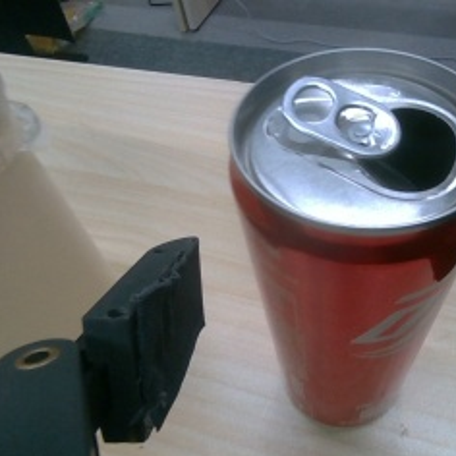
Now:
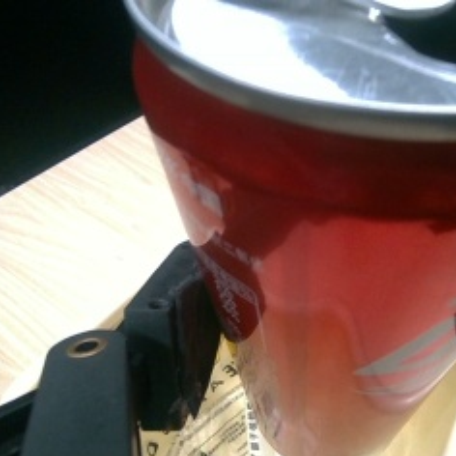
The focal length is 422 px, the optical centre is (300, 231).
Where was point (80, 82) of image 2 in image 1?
out of view
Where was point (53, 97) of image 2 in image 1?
out of view
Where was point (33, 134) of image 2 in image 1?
out of view
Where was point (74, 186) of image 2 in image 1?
out of view
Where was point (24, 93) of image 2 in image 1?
out of view
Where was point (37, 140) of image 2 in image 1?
out of view
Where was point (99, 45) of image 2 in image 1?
out of view
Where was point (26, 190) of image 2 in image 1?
out of view
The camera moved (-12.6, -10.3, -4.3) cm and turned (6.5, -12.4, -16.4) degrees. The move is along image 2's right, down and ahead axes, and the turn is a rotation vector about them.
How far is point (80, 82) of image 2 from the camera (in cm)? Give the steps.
Same point in image 1: out of view, so can't triangulate
Depth by eye ≈ 106.4 cm
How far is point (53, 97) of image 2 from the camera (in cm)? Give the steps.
Same point in image 1: out of view, so can't triangulate
Depth by eye ≈ 102.3 cm
